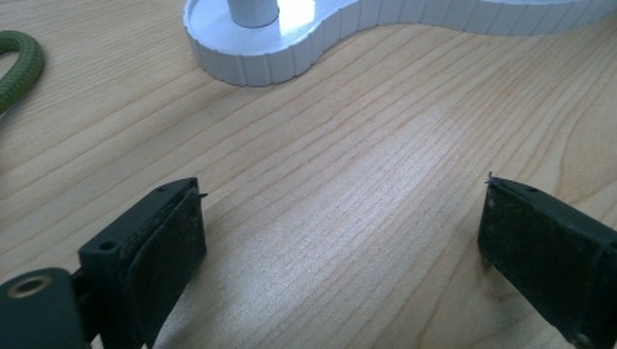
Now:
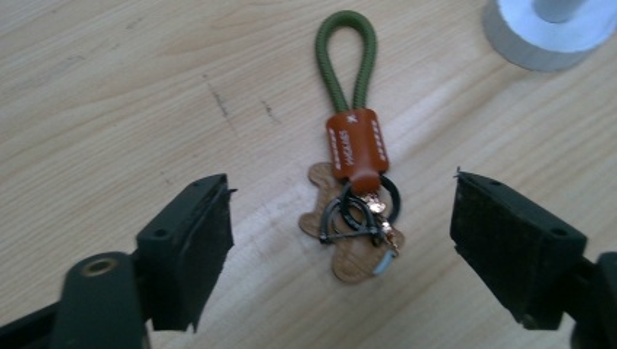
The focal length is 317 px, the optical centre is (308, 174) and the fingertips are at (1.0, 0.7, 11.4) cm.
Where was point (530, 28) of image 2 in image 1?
[226, 39]
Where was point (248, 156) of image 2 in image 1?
out of view
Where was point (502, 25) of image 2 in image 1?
[197, 44]
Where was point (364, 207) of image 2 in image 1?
out of view
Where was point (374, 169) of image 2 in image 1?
out of view
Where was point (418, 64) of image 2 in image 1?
[95, 89]
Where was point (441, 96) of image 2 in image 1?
[112, 125]
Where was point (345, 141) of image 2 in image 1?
out of view
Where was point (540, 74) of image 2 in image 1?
[251, 90]
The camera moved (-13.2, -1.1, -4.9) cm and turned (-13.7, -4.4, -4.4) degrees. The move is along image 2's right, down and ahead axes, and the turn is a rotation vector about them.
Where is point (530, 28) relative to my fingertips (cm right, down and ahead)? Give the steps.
Same point in image 1: (226, 39)
Lens distortion: small
Corrected for the turn = (226, 39) rotated by (13.7, 4.4, 4.4) degrees = (256, -66)
Shift in x = 256 - 530 = -274 px
Pixels from centre = 256 - 308 = -52 px
Depth = (focal length * move right - pixels from centre * move ahead) / shift = (317 * (-13.2) - (-52) * (-4.9)) / (-274) = (-4184.4 - 254.8) / (-274) = -4439.2 / (-274) = 16.2 cm
Right of the camera ~ 11.5 cm
Down from the camera ~ -7.6 cm
From the fingertips = (right, down, depth) - fingertips = (11.5, -7.6, 16.2) - (1.0, 0.7, 11.4) = (10.5, -8.3, 4.8) cm
Between the fingers? no
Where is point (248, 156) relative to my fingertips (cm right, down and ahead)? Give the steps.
Same point in image 1: out of view, so can't triangulate
Depth by eye ~ 16.1 cm
Right of the camera = (x - centre x) * depth / focal length = (248 - 308) * 16.1 / 317 = -3.0 cm
Down from the camera = (y - centre y) * depth / focal length = (156 - 174) * 16.1 / 317 = -0.9 cm
From the fingertips = (right, down, depth) - fingertips = (-3.0, -0.9, 16.1) - (1.0, 0.7, 11.4) = (-4.0, -1.6, 4.7) cm
Between the fingers? no
